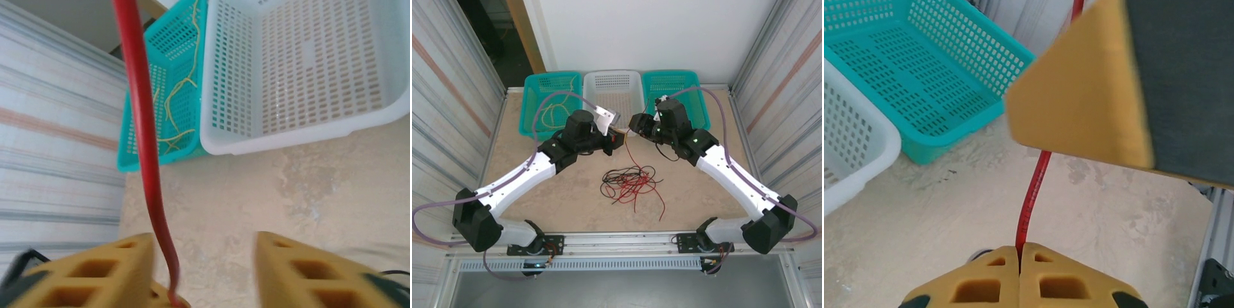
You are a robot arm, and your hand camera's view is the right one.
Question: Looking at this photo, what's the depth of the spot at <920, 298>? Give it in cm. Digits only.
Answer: 6.2

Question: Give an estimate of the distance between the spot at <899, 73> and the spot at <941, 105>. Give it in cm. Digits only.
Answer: 9.2

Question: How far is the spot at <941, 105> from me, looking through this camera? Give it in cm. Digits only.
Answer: 46.9

